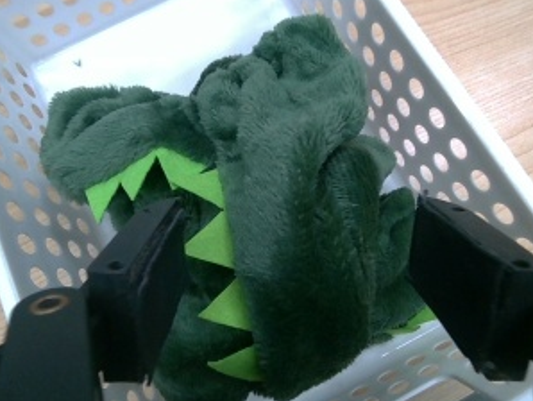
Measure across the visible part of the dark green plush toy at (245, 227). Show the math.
Actual size ~ 11.1 cm
Endpoints: (192, 91), (309, 388)
Apparent size = sqrt((309 - 192)**2 + (388 - 91)**2) = 319 px
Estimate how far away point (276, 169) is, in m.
0.094
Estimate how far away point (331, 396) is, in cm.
17.7
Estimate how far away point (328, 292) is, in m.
0.094
